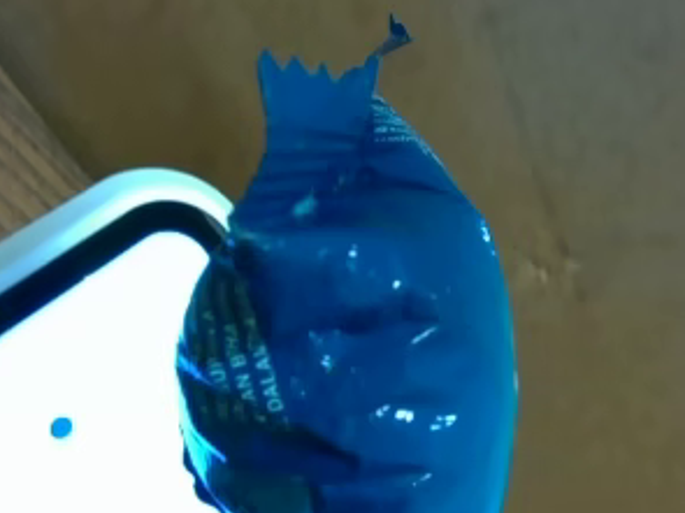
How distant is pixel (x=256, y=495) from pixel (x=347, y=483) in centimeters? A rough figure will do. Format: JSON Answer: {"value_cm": 1}
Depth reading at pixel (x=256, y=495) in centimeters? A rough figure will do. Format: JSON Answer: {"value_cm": 7}
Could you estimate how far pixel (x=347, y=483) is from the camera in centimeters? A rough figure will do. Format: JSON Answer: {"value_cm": 6}
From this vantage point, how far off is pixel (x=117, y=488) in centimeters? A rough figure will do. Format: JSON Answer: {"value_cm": 14}
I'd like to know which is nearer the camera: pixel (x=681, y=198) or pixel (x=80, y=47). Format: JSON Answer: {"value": "pixel (x=681, y=198)"}
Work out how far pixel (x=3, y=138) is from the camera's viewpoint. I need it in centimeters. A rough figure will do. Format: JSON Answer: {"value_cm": 23}
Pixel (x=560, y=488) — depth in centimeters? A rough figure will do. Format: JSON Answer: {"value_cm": 26}
